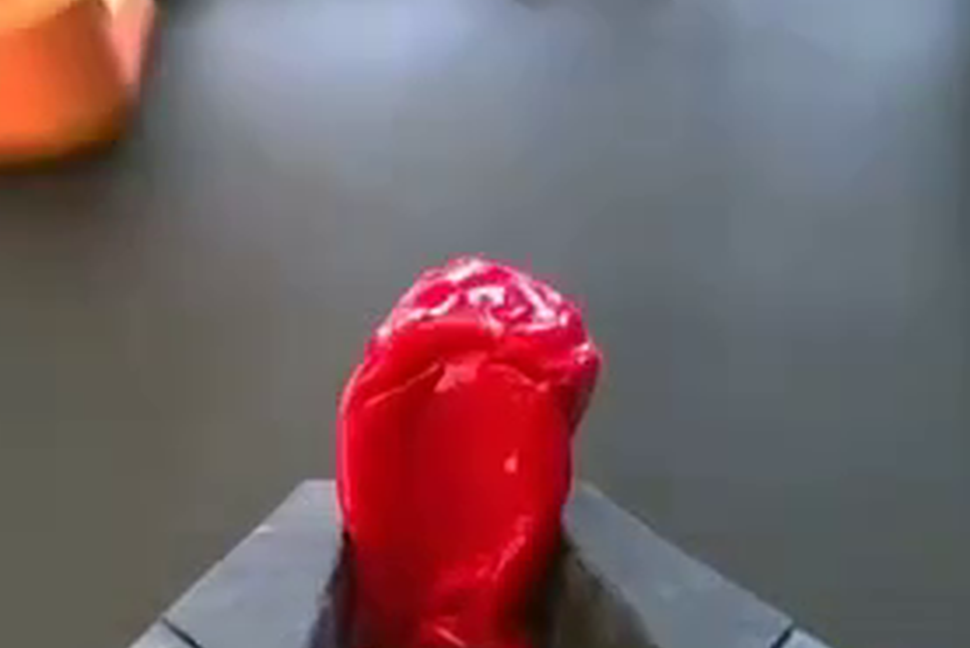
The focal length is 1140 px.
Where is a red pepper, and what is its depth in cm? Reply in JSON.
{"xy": [481, 369], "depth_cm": 8.6}
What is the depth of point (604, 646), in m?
0.08
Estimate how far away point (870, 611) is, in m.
0.30
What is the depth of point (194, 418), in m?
0.39
